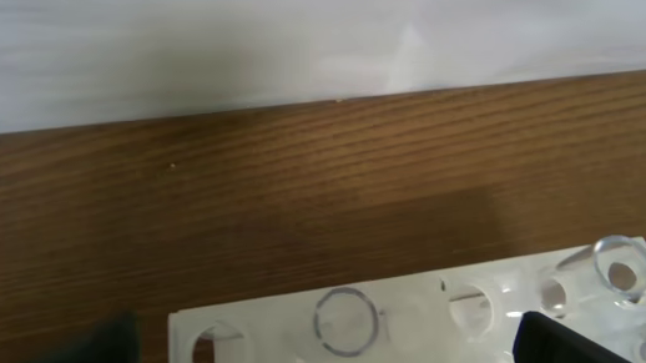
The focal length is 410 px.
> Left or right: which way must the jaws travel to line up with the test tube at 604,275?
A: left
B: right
B
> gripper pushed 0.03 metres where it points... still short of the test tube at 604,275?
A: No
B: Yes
B
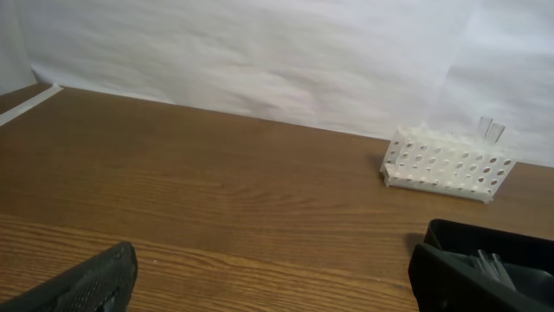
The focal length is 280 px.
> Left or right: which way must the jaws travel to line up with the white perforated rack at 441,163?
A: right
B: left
A
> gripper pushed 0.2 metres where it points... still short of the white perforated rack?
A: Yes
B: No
A
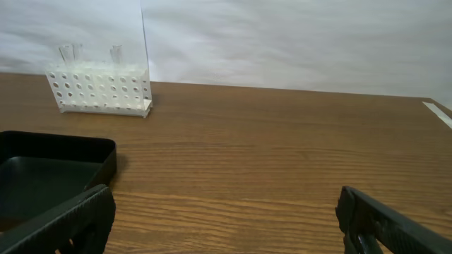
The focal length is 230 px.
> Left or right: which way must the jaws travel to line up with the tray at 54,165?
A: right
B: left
B
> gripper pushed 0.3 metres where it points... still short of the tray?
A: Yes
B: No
B
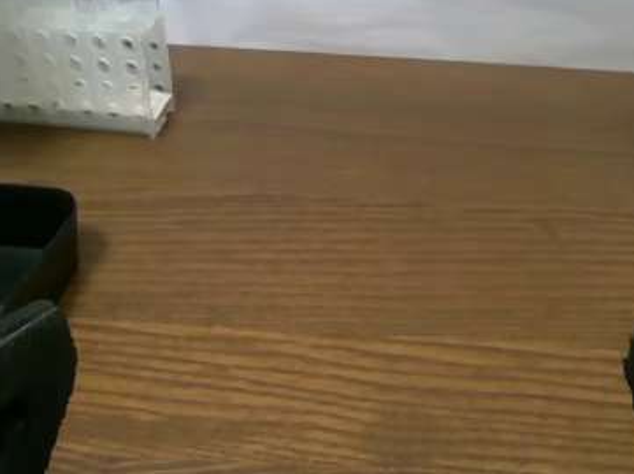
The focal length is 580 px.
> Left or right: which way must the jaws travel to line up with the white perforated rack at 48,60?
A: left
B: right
A
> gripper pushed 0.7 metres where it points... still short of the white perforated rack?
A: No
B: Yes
A
